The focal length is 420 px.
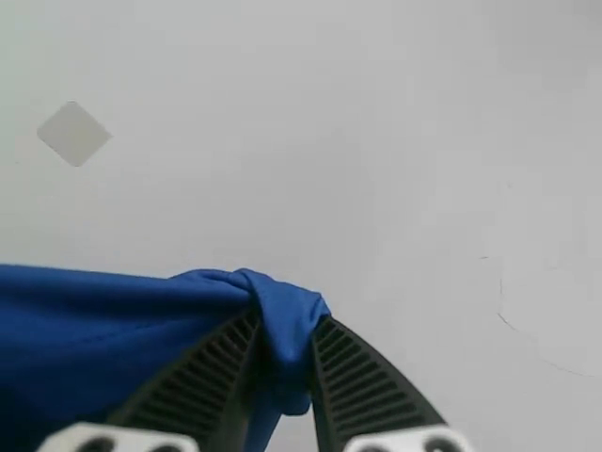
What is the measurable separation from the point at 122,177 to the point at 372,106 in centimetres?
24.6

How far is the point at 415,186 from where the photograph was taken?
0.398 m

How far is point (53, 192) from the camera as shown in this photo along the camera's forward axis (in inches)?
15.97

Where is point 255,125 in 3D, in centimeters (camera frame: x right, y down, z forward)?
(-5.2, -9.6, 40.4)

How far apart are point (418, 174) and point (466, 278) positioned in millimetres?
105

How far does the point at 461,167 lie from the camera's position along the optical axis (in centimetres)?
40.1

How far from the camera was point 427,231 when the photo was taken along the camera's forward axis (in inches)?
15.47

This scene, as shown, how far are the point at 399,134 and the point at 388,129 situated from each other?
1.2 cm

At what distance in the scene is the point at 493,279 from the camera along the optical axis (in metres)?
0.389

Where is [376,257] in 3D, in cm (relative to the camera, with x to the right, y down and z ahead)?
(6.1, 2.8, 38.9)

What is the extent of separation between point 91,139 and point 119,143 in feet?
0.121

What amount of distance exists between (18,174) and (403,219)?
0.370 meters

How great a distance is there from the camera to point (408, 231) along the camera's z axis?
1.288 ft

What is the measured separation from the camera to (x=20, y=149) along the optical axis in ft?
1.354

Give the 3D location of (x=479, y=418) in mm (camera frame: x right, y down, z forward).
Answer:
(148, 168, 373)

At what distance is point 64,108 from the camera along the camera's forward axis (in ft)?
1.368

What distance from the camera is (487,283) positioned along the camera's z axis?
0.388 m

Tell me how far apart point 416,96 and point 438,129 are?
38 millimetres
